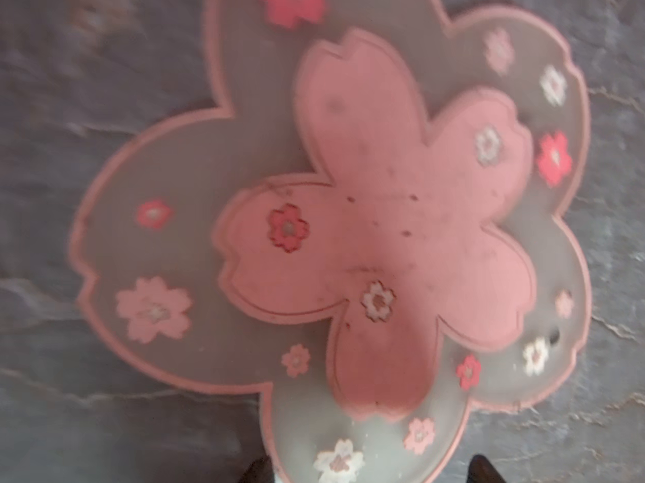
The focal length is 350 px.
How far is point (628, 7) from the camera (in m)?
0.123
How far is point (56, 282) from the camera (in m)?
0.077
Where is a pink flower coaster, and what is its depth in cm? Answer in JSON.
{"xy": [371, 229], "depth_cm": 10.0}
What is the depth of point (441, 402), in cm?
11.4
